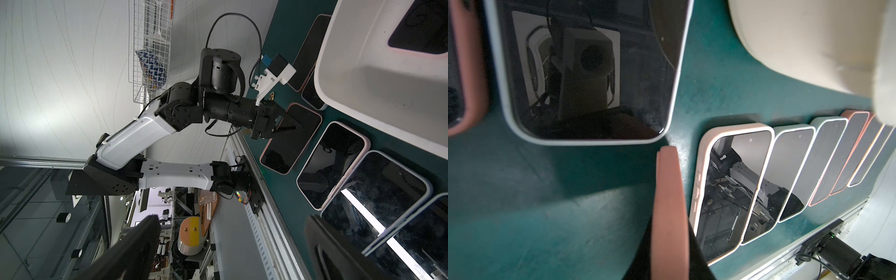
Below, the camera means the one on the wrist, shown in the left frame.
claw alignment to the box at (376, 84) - 220 mm right, then 48 mm up
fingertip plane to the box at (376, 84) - 182 mm
